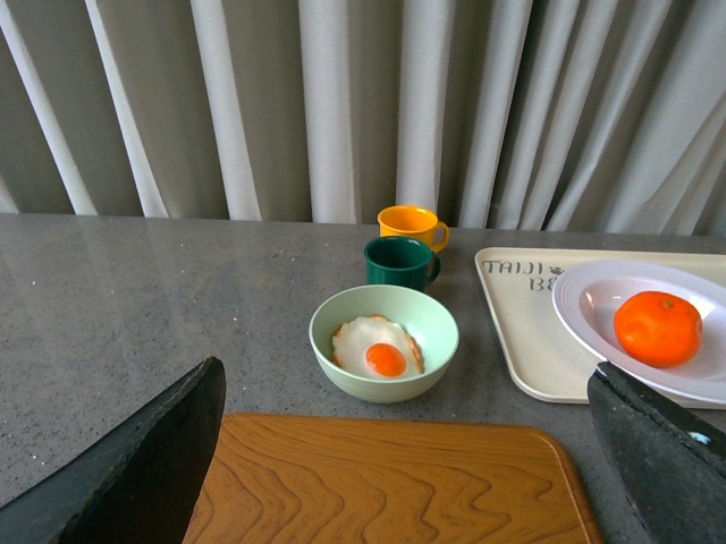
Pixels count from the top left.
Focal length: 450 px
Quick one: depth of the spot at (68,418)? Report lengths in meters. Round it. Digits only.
0.37

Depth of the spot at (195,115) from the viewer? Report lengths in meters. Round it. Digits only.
0.64

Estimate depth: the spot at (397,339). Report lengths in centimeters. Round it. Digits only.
43

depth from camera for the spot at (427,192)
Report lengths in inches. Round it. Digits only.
25

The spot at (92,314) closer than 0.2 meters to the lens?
no

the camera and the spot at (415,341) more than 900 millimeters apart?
no

